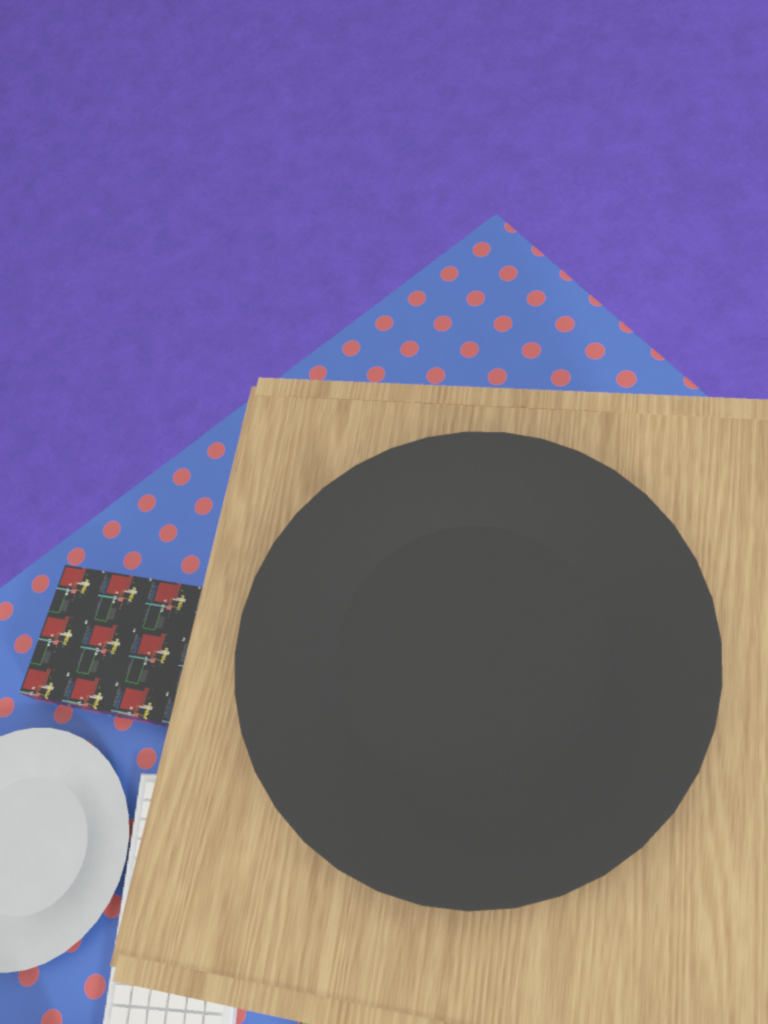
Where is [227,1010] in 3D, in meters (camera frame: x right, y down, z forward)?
(-0.147, 0.469, 0.891)

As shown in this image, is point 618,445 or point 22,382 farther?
point 22,382

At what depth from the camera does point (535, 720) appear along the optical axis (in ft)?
1.592

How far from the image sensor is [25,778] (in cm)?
103.3

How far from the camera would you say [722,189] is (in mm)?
2214

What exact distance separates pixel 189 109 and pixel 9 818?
2210 millimetres

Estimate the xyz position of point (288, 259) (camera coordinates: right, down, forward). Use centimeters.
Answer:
(-24.1, -63.6, 238.4)

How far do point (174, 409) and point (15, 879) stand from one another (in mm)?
1431

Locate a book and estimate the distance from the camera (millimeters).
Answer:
[113,645], 1041 millimeters

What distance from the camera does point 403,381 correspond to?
1143mm

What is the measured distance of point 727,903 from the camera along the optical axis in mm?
439

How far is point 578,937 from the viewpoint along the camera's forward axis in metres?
0.446

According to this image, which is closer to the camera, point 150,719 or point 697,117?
point 150,719

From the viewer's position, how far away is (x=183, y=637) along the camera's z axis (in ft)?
3.373

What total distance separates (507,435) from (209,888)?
0.291 meters

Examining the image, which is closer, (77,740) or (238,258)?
(77,740)

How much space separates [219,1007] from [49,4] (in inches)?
120.81

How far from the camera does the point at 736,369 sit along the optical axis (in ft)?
6.646
